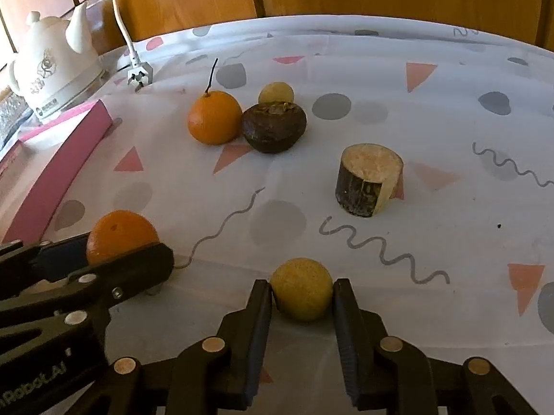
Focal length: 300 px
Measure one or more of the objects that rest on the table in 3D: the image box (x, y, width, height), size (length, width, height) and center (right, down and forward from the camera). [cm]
1. wooden log piece: [335, 144, 68, 73], [3.3, 3.0, 2.2], [4.7, -1.3, 14.5] cm

